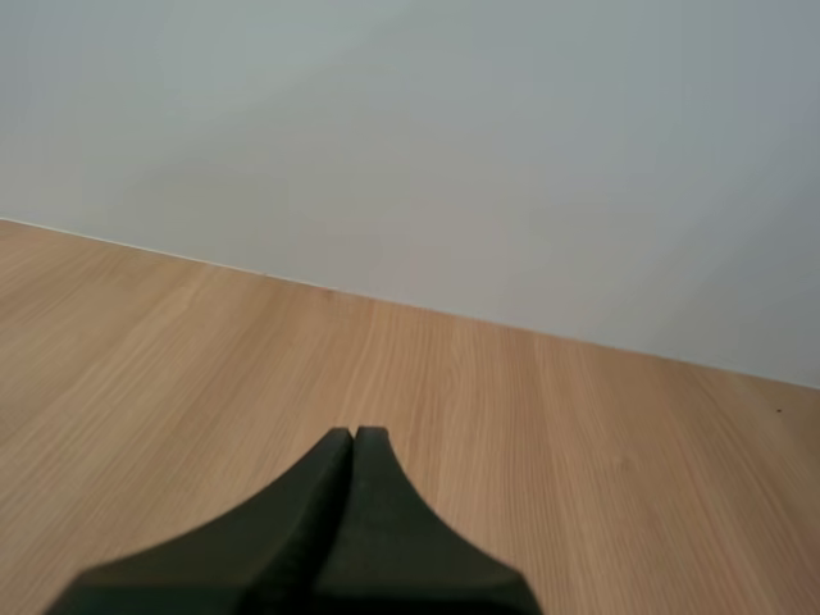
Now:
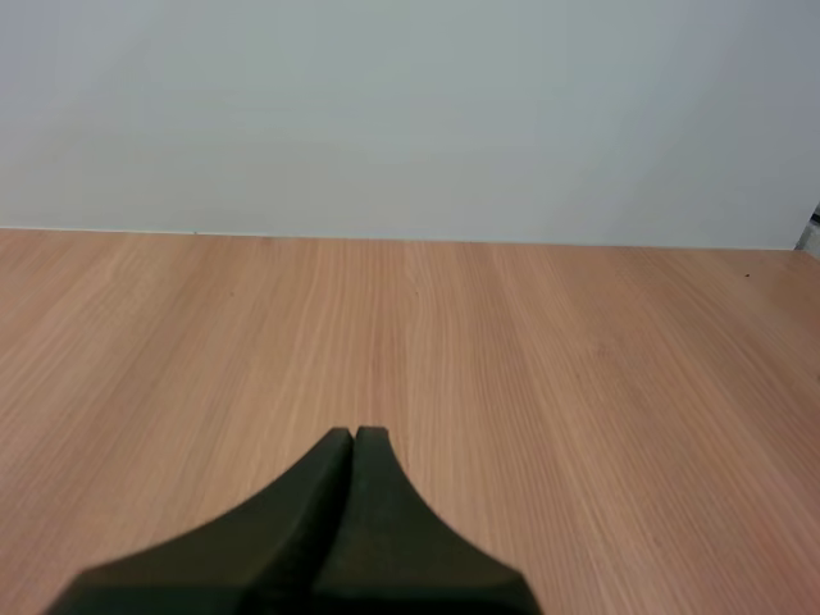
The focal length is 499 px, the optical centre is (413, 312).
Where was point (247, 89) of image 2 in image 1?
[341, 162]
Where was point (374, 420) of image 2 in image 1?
hidden
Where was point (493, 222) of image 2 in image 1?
[540, 314]
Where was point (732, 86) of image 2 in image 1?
[788, 233]
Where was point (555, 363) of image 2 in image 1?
[579, 470]
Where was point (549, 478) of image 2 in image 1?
[558, 588]
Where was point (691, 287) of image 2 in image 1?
[721, 413]
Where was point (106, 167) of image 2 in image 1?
[202, 205]
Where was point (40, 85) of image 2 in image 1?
[164, 130]
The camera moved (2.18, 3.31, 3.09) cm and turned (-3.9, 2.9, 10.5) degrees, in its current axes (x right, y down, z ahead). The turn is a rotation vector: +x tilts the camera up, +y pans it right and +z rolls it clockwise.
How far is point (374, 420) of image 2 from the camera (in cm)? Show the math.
In image 1: hidden, so can't triangulate
Depth by eye ≈ 29.4 cm
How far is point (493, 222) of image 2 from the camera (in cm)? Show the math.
In image 1: (540, 314)
Lens distortion: small
Corrected for the turn = (540, 314) rotated by (3.9, -2.9, -10.5) degrees = (509, 260)
Parallax in y = 260 - 222 = 38 px
Pixels from centre = 260 - 312 = -52 px
Depth = (focal length * move down - pixels from centre * move ahead) / parallax = (499 * 3.31 - (-52) * 3.09) / 38 = (1651.69 - (-160.68)) / 38 = 1812.37 / 38 = 47.7 cm
